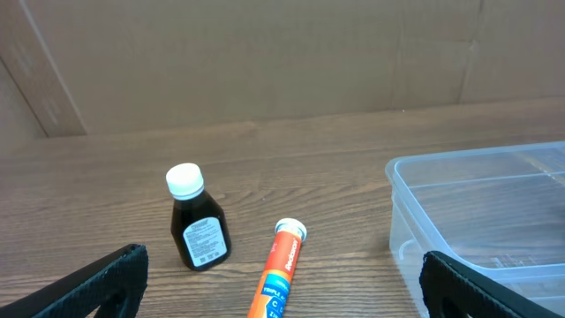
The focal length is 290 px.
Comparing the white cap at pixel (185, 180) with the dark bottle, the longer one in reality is the dark bottle.
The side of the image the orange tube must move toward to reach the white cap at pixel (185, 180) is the left.
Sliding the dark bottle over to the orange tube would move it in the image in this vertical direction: down.
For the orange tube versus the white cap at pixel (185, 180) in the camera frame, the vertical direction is down.
